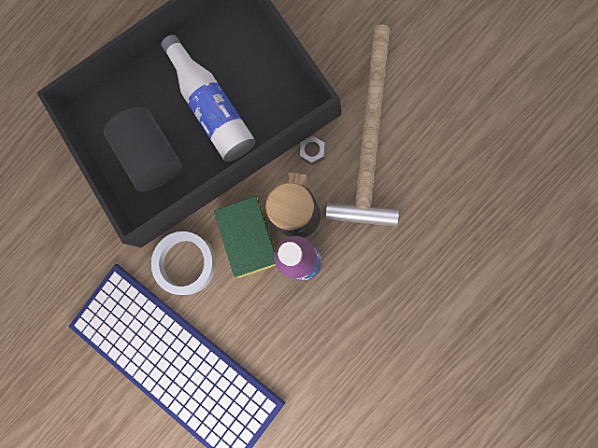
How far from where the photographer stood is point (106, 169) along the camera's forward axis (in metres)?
0.934

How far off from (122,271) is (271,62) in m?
0.430

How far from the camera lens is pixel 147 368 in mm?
867

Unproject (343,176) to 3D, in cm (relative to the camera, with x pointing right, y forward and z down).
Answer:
(7.1, 89.0, -7.6)

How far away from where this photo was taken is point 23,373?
90.6 cm

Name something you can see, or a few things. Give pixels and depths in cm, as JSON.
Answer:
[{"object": "jar", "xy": [292, 210], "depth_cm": 77.9}, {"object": "hammer", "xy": [369, 146], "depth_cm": 86.6}, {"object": "bottle", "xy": [209, 104], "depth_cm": 86.5}, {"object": "mug", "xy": [142, 148], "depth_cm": 82.3}]

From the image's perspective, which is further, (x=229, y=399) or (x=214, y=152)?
(x=214, y=152)

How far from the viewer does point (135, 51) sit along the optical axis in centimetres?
93.6

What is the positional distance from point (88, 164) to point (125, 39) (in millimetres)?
215

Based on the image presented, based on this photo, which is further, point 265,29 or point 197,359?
point 265,29

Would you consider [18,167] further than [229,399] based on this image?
Yes

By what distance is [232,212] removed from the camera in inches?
34.21

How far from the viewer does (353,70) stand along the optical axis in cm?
91.1

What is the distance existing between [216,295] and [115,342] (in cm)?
18.1

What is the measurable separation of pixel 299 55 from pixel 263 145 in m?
0.165

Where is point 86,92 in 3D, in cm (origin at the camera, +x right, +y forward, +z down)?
(-37.6, 95.5, -23.2)

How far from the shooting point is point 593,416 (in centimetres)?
80.4

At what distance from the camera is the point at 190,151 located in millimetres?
921
